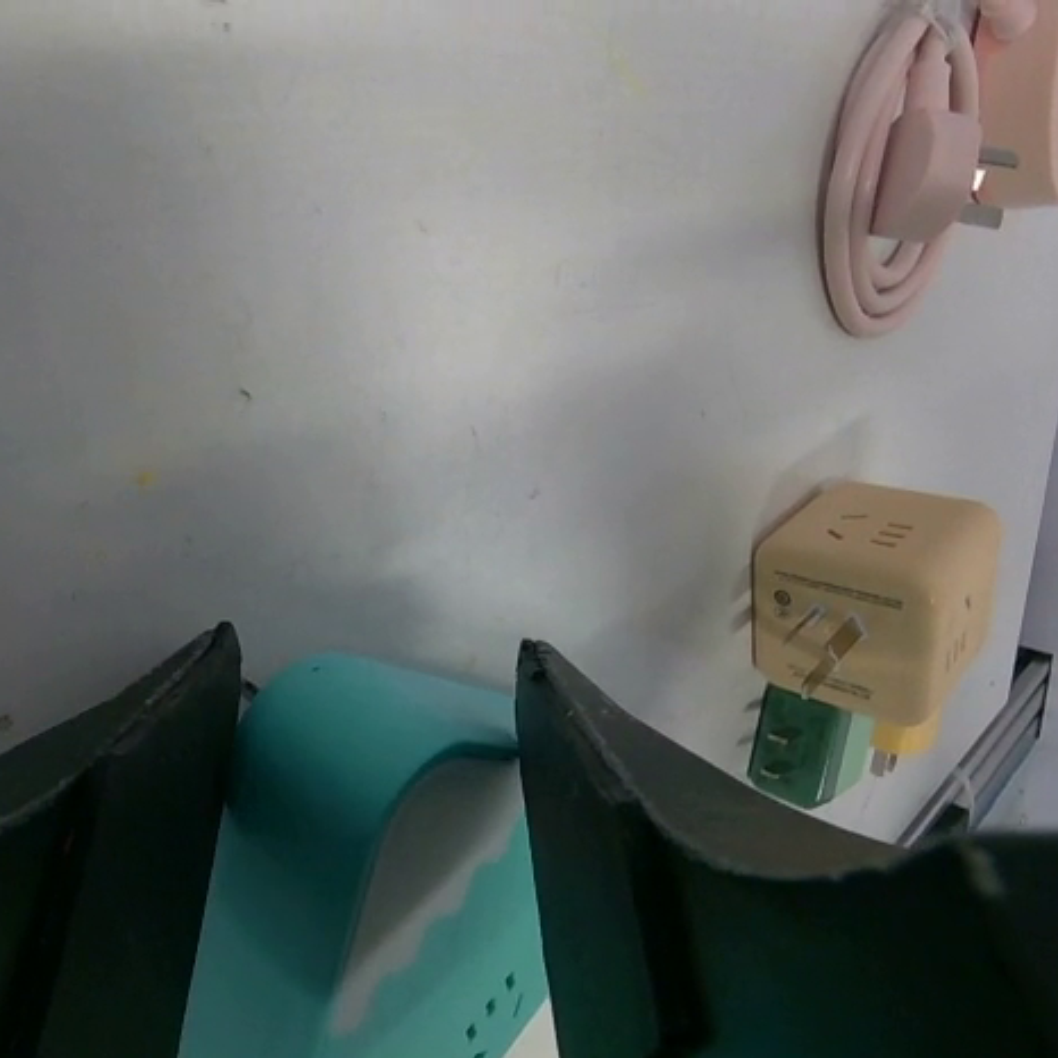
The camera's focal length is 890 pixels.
Claim one: the teal power strip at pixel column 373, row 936 sits left of the pink rounded socket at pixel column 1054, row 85. Claim two: the teal power strip sits right of the pink rounded socket. Which claim is true, the second claim or the first claim? The first claim
Suppose a straight sweep across the picture passes the teal power strip and then the pink rounded socket. Does it end on the right or left side? Right
If this photo were rotated 180 degrees, would the beige cube plug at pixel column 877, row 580 end up left of centre? Yes
Would it be correct to say the teal power strip sits farther from the lens than the pink rounded socket? No
For a narrow frame that holds only half the photo, right or left, which half should go in so the beige cube plug is excluded? Left
Would the teal power strip need a longer hook than the beige cube plug to pull it in to the camera? No
